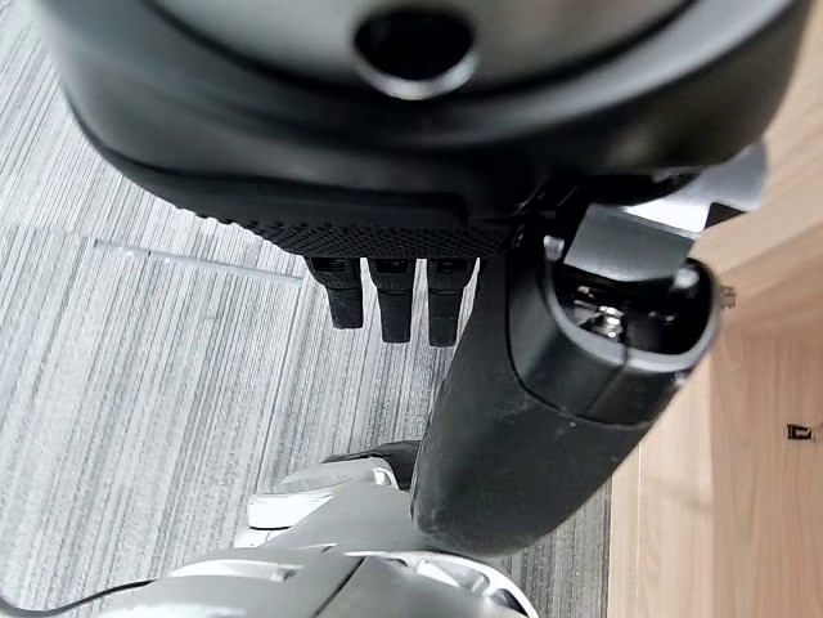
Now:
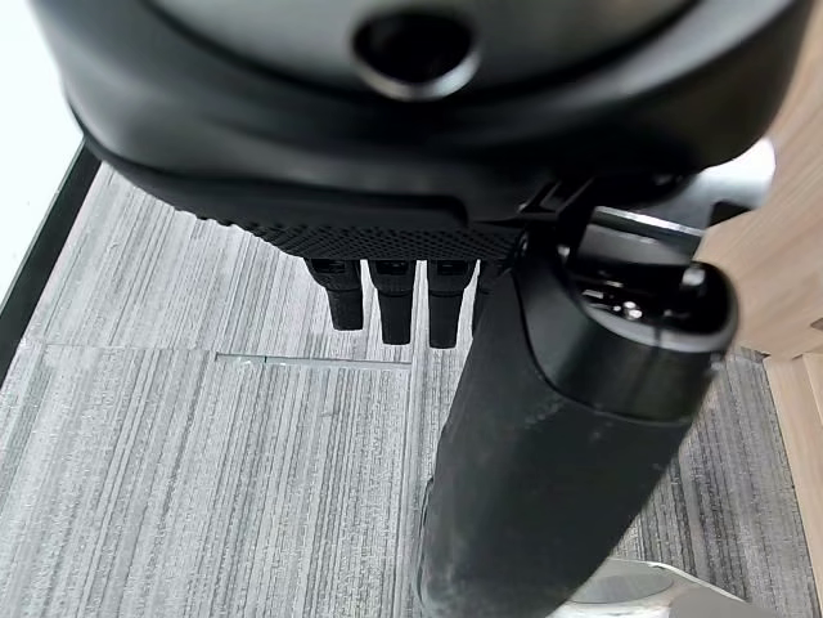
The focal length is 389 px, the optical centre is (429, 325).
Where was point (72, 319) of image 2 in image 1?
out of view
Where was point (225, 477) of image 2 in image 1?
[98, 365]
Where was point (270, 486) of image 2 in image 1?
[145, 379]
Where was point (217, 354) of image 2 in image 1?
[97, 241]
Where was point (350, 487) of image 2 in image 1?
[226, 388]
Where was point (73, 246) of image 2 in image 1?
out of view
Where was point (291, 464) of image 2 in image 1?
[167, 360]
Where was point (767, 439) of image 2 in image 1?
hidden
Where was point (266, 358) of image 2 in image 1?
[150, 252]
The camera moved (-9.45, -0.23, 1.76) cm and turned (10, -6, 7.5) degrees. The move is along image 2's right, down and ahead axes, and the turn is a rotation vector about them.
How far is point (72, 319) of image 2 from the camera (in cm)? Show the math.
In image 1: out of view, so can't triangulate
Estimated depth ≈ 59.5 cm
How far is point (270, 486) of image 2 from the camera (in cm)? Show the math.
In image 1: (145, 379)
Lens distortion: small
Without the rotation = (145, 379) rotated by (-10, 6, -7.5) degrees = (205, 478)
Parallax in x = 205 − 270 = -65 px
Pixels from centre = 205 − 429 = -224 px
Depth = (focal length × move right − pixels from centre × move ahead) ÷ parallax = (389 × (-9.45) − (-224) × 1.76) ÷ (-65) = (-3676.05 − (-394.24)) ÷ (-65) = -3281.81 ÷ (-65) = 50.5 cm
